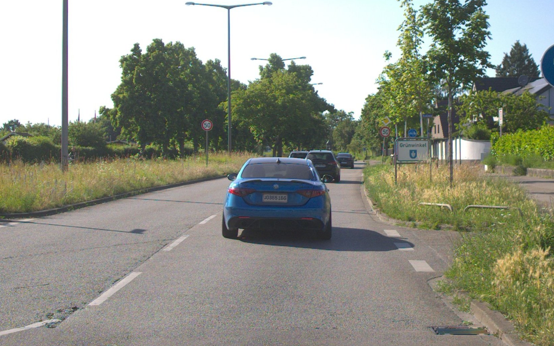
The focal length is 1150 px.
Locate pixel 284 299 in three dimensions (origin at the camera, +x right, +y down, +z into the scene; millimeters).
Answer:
(81, 1359, 12410)

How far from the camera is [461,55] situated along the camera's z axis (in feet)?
90.6

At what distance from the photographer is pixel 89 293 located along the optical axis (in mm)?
12616

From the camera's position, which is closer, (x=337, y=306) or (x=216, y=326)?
(x=216, y=326)

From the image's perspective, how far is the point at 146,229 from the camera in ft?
71.5

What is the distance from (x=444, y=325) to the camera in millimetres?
10844

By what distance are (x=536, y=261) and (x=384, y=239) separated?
29.8 feet

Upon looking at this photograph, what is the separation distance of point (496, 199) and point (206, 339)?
49.9 ft

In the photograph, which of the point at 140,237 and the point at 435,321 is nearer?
the point at 435,321

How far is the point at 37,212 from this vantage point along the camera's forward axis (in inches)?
1006

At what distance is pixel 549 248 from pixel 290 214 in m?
6.02

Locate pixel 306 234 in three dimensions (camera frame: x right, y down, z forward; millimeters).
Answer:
(489, 1002, 18765)

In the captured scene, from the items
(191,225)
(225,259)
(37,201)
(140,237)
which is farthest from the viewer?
(37,201)

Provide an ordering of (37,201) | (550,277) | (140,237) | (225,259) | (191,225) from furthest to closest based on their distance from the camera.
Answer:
(37,201) → (191,225) → (140,237) → (225,259) → (550,277)

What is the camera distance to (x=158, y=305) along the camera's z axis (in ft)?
38.5

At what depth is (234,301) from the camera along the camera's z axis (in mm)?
12142

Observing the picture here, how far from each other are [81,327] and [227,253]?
751 centimetres

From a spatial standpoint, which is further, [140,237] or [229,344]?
[140,237]

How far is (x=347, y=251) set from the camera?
18.2 m

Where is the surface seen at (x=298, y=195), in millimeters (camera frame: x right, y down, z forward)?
(340, 368, 18588)

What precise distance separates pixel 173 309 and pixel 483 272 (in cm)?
404

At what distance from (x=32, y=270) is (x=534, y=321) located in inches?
282

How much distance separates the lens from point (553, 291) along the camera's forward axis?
10428 mm
